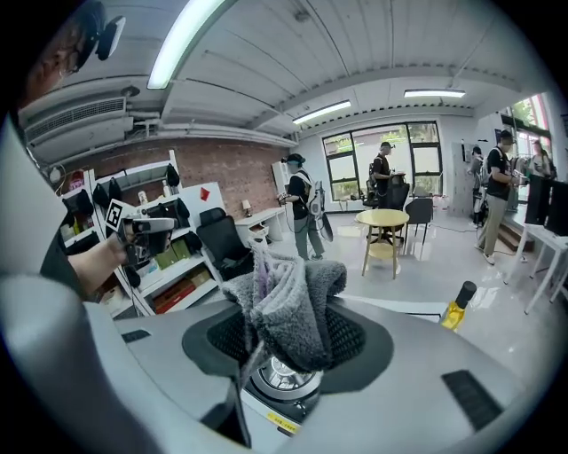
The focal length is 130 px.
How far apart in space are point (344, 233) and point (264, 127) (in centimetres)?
344.6

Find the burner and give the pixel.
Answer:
(281, 377)

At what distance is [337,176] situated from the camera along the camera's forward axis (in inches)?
169.06

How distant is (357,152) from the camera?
3.66m

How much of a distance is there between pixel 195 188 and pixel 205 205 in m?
0.27

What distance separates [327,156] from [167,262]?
5.04 m

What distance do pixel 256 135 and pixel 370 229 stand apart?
3.04 meters

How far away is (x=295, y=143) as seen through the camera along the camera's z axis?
399.0cm

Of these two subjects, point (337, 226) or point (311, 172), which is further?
point (311, 172)

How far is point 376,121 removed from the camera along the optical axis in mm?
2875

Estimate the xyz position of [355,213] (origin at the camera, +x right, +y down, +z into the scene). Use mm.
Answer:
(2265, -523, 4114)

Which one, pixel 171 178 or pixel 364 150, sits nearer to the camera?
pixel 171 178

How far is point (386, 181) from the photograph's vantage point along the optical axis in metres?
2.11

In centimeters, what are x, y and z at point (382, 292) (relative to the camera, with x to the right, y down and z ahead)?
(108.1, 71.3, 125.0)

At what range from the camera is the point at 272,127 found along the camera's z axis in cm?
320.4

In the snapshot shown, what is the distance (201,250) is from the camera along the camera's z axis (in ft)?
5.33

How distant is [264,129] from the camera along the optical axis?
3.29 meters
